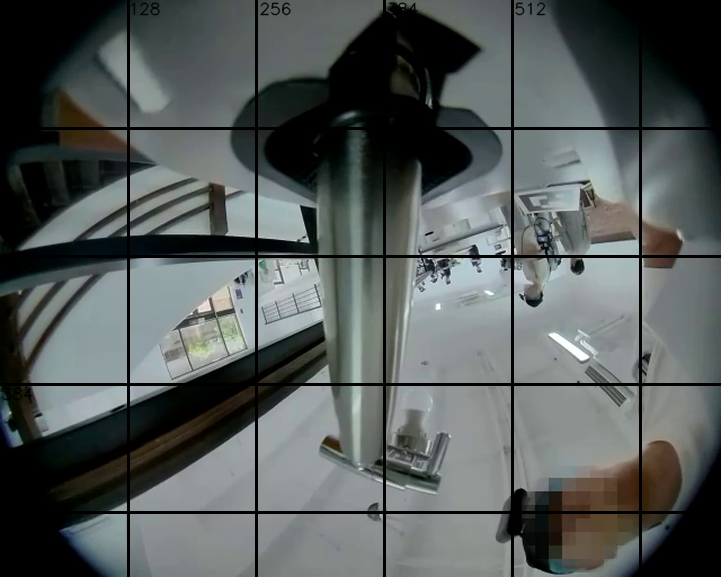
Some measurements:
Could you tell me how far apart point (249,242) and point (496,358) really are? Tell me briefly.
The distance separating point (249,242) and point (496,358) is roughly 4.70 m.
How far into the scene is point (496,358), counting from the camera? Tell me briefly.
From the lens, point (496,358) is about 3.19 m away.
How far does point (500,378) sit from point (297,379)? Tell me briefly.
Point (500,378) lies at a distance from point (297,379) of about 3.98 m.
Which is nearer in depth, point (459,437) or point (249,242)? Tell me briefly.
Checking point (459,437) against point (249,242), the one with less depth is point (249,242).
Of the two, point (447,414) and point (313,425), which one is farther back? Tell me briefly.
Of point (447,414) and point (313,425), the one farther from the camera is point (313,425).
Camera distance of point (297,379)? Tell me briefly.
Point (297,379) lies at roughly 0.23 m from the camera.
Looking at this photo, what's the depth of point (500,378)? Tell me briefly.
From where the picture was taken, point (500,378) is about 2.58 m away.
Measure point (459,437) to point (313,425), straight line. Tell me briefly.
The actual distance between point (459,437) and point (313,425) is close to 2.94 m.
